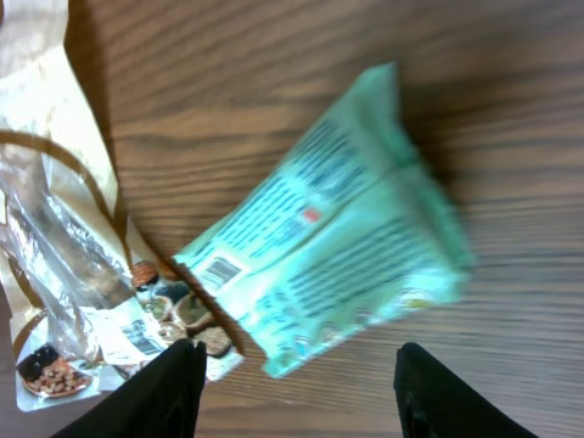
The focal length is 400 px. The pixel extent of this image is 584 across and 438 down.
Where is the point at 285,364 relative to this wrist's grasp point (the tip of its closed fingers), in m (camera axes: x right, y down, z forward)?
(-0.005, 0.031, 0.082)

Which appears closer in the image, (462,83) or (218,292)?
(462,83)

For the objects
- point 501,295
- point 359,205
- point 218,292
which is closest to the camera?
point 359,205

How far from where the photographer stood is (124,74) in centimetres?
17.5

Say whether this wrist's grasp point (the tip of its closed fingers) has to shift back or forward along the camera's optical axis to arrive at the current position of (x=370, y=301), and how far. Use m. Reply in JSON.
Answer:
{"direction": "forward", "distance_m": 0.039}

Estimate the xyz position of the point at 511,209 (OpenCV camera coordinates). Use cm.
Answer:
(7.6, -0.3, 13.5)

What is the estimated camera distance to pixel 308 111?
5.88 inches

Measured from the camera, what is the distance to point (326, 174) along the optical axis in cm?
12.8

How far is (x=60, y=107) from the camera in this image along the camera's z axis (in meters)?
0.168

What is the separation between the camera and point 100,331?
20.6 cm

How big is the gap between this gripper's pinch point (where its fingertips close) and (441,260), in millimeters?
54

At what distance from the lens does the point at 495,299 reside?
0.149 m

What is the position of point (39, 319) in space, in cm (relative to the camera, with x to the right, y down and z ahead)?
(-15.5, 6.2, 24.4)

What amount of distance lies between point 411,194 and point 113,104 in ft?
0.469

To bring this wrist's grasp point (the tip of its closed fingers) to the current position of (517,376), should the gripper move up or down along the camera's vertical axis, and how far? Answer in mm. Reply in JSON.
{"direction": "down", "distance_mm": 30}

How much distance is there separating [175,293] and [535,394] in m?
0.167

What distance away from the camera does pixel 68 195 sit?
190 millimetres

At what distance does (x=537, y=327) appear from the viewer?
14.7cm

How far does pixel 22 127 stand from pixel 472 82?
0.578 feet

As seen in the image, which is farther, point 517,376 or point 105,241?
point 105,241

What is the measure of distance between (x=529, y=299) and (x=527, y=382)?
40mm

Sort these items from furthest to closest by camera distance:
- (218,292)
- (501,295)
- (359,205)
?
(218,292) → (501,295) → (359,205)

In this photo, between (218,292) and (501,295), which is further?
(218,292)

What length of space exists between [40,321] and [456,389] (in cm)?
25.6

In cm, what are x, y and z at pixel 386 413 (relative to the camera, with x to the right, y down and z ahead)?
(4.7, 9.6, 19.3)

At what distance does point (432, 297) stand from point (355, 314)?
2.8 cm

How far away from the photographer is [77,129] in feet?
0.583
